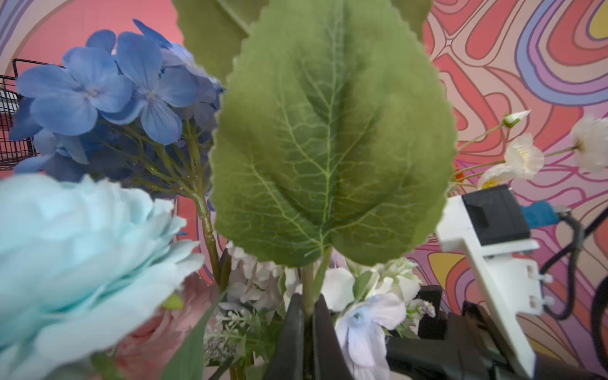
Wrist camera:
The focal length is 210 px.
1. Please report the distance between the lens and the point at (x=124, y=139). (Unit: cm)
13.6 centimeters
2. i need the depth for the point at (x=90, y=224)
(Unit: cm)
5.9 centimeters
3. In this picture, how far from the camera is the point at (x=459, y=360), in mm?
97 millimeters
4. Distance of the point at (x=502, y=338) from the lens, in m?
0.117 meters
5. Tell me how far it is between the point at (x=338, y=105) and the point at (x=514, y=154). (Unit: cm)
29.2 centimeters
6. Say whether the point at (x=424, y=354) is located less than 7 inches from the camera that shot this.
yes
